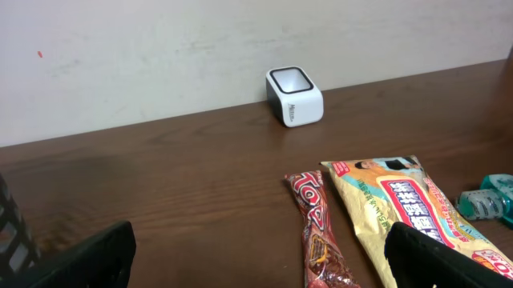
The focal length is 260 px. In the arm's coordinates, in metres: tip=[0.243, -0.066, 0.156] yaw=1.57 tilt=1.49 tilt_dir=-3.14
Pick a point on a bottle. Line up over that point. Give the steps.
Bottle: pixel (485, 203)
Going straight down, the gripper lands: below the image
Error right in the image ~ 0.246 m
Error up in the image ~ 0.148 m
Image right, in the arm's axes = (cos(yaw), sin(yaw)) = (cos(1.57), sin(1.57)) = (0.001, 1.000)
Image up, in the arm's axes = (-sin(yaw), cos(yaw)) = (-1.000, 0.001)
Move = error right * image right + error up * image up = 0.246 * (0.001, 1.000) + 0.148 * (-1.000, 0.001) = (-0.148, 0.246) m
Goal = tip + move = (0.243, -0.066) + (-0.148, 0.246) = (0.095, 0.180) m
Distance to move = sqrt((-0.148)**2 + 0.246**2) = 0.287 m
Already lined up (within 0.02 m)? 0.287 >= 0.02, so no
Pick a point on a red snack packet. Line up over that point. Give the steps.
Red snack packet: pixel (329, 273)
Going straight down, the gripper lands: below the image
Error right in the image ~ 0.057 m
Error up in the image ~ 0.077 m
Image right, in the arm's axes = (cos(yaw), sin(yaw)) = (cos(1.57), sin(1.57)) = (0.001, 1.000)
Image up, in the arm's axes = (-sin(yaw), cos(yaw)) = (-1.000, 0.001)
Move = error right * image right + error up * image up = 0.057 * (0.001, 1.000) + 0.077 * (-1.000, 0.001) = (-0.077, 0.057) m
Goal = tip + move = (0.243, -0.066) + (-0.077, 0.057) = (0.166, -0.009) m
Distance to move = sqrt((-0.077)**2 + 0.057**2) = 0.096 m
Already lined up (within 0.02 m)? 0.096 >= 0.02, so no
